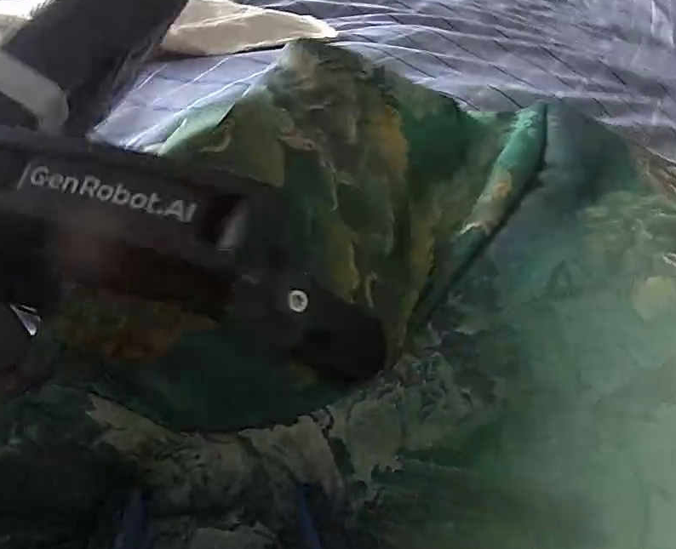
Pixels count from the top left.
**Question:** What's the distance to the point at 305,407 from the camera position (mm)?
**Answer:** 121 millimeters

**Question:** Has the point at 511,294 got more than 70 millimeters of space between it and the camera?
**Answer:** yes

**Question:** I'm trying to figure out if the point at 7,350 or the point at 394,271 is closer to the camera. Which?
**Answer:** the point at 7,350

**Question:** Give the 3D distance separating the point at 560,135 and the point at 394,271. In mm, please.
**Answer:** 83 millimeters

